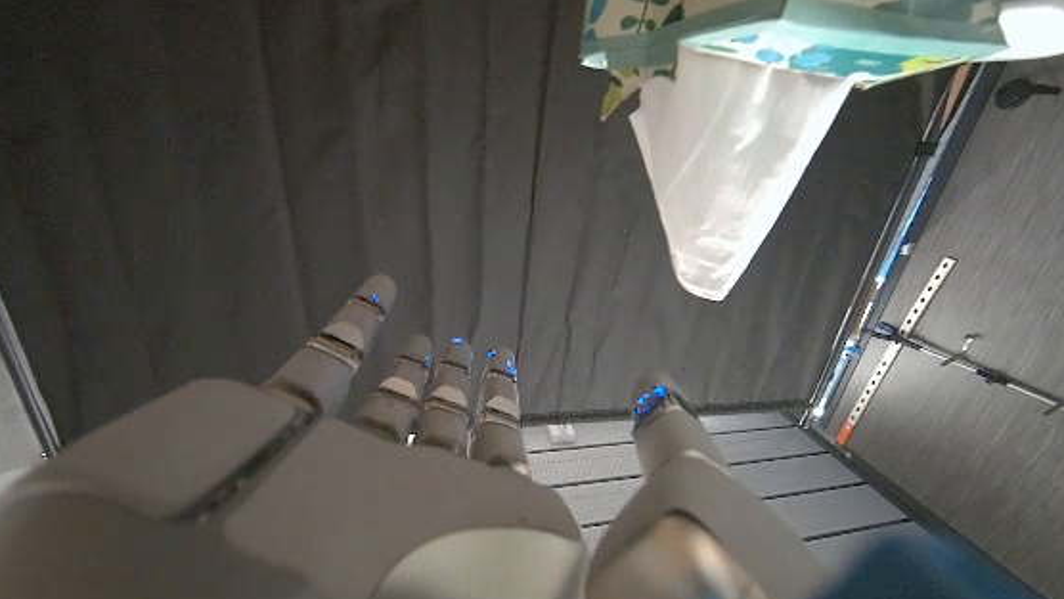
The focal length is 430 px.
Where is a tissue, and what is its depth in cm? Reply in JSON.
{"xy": [730, 155], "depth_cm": 14.3}
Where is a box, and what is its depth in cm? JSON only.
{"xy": [789, 23], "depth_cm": 10.7}
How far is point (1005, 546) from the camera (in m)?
1.536
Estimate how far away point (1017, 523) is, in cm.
150.7
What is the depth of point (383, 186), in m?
0.635
